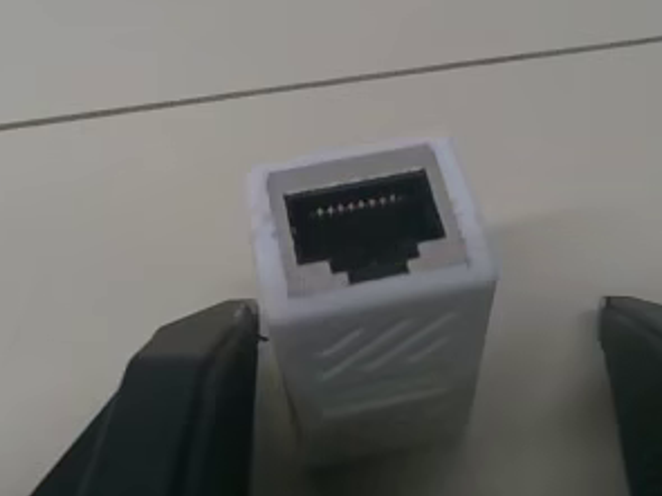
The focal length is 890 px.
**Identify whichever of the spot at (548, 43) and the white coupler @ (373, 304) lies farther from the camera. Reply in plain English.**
The spot at (548, 43), I'd say.

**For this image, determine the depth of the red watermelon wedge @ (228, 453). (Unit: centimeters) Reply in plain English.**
I don't see a red watermelon wedge.

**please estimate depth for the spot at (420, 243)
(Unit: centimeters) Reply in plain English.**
It's roughly 8.4 centimeters from the lens.

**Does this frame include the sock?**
no

